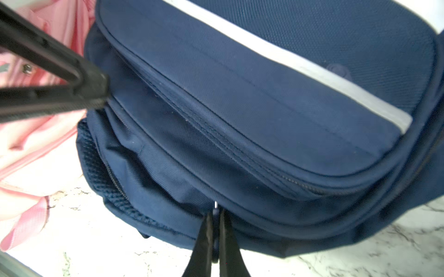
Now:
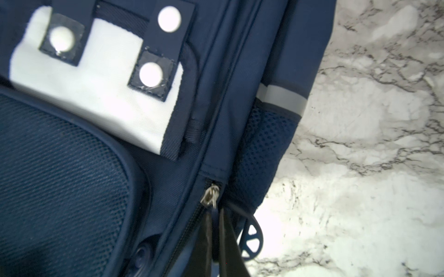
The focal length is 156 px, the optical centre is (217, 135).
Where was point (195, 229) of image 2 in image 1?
moved
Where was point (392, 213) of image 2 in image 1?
out of view
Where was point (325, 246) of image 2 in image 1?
out of view
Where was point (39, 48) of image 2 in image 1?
out of view
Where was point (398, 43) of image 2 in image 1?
out of view
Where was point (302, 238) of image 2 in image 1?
out of view
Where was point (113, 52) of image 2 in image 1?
out of view
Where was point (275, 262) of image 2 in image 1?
out of view
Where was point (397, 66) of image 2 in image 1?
out of view
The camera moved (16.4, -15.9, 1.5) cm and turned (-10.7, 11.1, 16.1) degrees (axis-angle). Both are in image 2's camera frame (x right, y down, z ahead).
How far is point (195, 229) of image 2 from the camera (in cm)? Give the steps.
Same point in image 1: it moved, so can't triangulate
Depth ≈ 9.6 cm
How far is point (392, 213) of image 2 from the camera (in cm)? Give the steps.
Same point in image 1: out of view, so can't triangulate
Depth ≈ 13.7 cm
